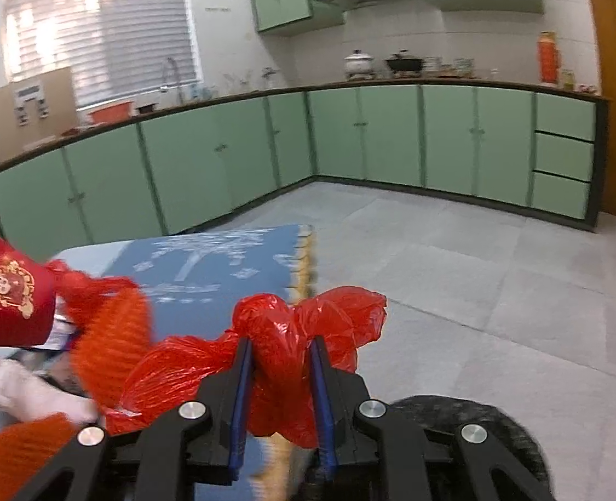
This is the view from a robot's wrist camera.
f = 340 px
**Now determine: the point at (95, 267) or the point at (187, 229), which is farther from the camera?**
The point at (187, 229).

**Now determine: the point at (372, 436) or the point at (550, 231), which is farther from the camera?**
The point at (550, 231).

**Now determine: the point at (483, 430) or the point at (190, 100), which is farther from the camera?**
The point at (190, 100).

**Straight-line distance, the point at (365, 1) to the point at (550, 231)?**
2.18 m.

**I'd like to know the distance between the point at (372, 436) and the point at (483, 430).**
0.03 m.

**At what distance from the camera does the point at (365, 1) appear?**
2.17 m.

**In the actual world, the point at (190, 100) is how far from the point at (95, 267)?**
2.16 m.

